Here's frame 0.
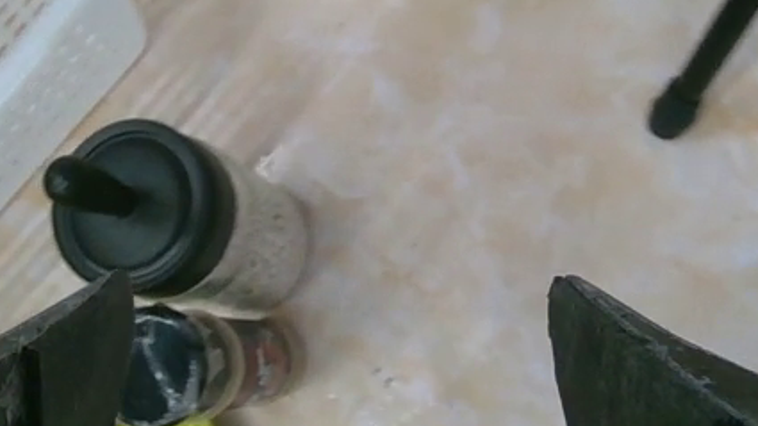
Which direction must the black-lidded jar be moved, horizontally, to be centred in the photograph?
right
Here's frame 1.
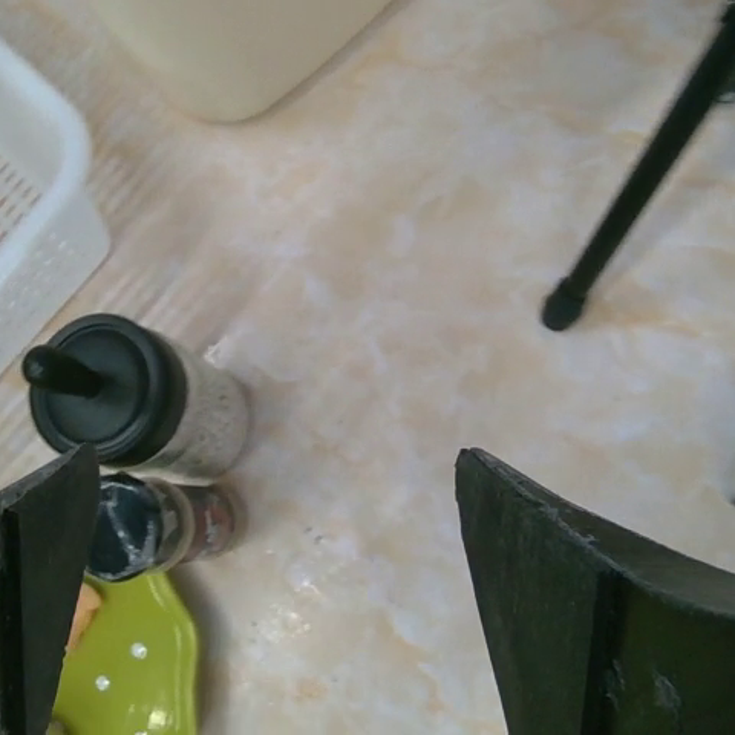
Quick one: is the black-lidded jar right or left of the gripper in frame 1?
left
